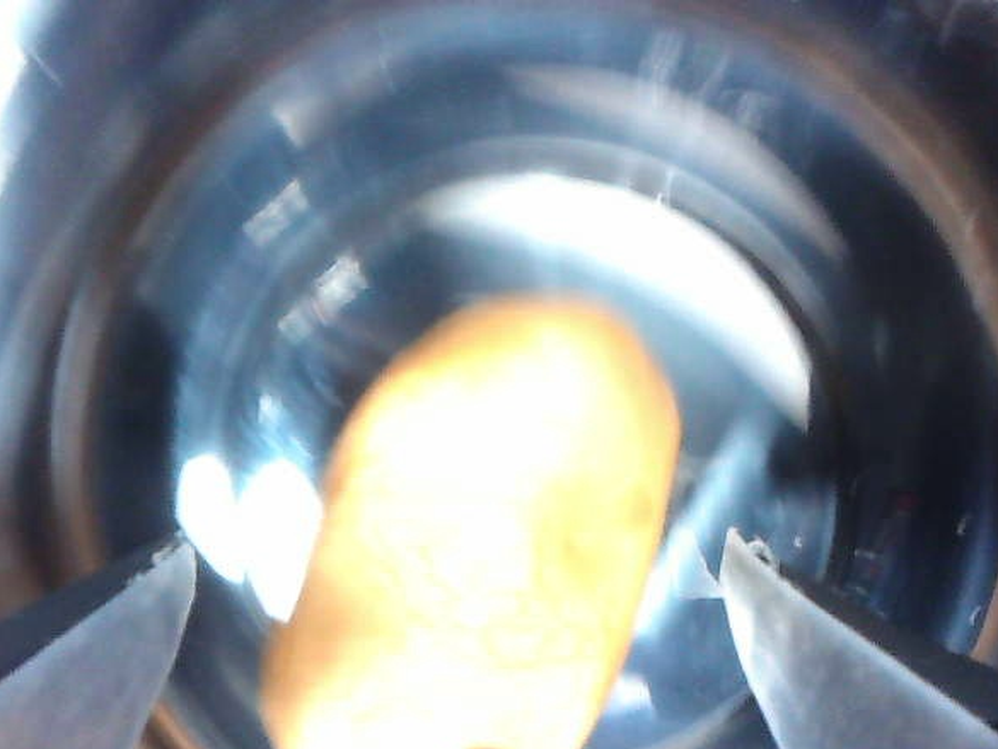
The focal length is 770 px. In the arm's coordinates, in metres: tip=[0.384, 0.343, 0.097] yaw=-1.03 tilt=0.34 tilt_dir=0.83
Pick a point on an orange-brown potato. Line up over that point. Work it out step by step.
Orange-brown potato: pixel (478, 557)
Where the gripper would land: (473, 555)
Gap right in the picture ≈ 0.003 m
Gap up in the picture ≈ 0.007 m
Picture right, in the arm's axes = (cos(yaw), sin(yaw)) = (cos(-1.03), sin(-1.03)) = (0.515, -0.857)
Picture up, in the arm's axes = (-sin(yaw), cos(yaw)) = (0.857, 0.515)
Move = gap right × picture right + gap up × picture up = 0.003 × (0.515, -0.857) + 0.007 × (0.857, 0.515) = (0.008, 0.001) m
New position = tip + move = (0.384, 0.343) + (0.008, 0.001) = (0.392, 0.344) m
Length of the move = √(0.008² + 0.001²) = 0.008 m
Lined up before the move (within 0.02 m)? 0.008 < 0.02, so yes
